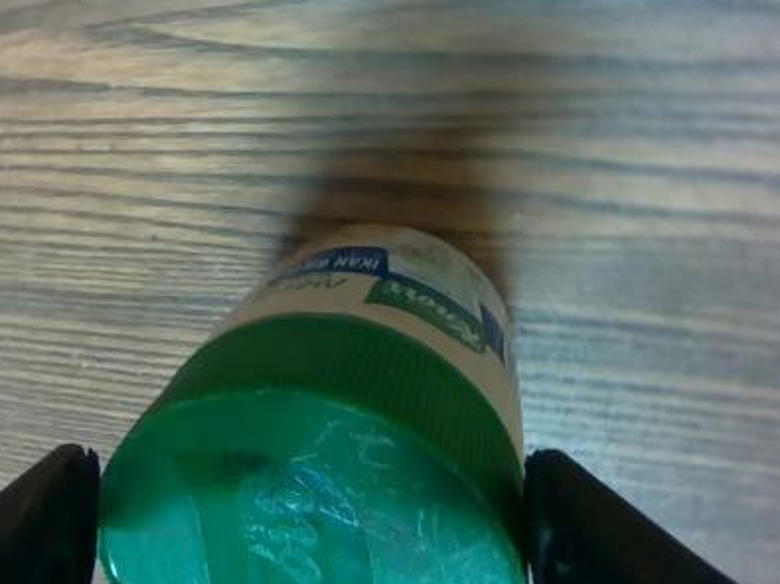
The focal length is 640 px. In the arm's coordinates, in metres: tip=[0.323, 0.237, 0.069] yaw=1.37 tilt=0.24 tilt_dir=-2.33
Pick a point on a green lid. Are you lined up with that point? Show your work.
Green lid: at (314, 478)
Where the gripper would land: (326, 482)
Gap right in the picture ≈ 0.001 m
Gap up in the picture ≈ 0.008 m
Picture right, in the arm's axes = (cos(yaw), sin(yaw)) = (cos(1.37), sin(1.37)) = (0.199, 0.980)
Picture up, in the arm's axes = (-sin(yaw), cos(yaw)) = (-0.980, 0.199)
Move = gap right × picture right + gap up × picture up = 0.001 × (0.199, 0.980) + 0.008 × (-0.980, 0.199) = (-0.008, 0.003) m
Target = tip + move = (0.323, 0.237) + (-0.008, 0.003) = (0.315, 0.240) m
Distance to move = √((-0.008)² + 0.003²) = 0.009 m
Lined up (within 0.02 m)? 0.009 < 0.02, so yes
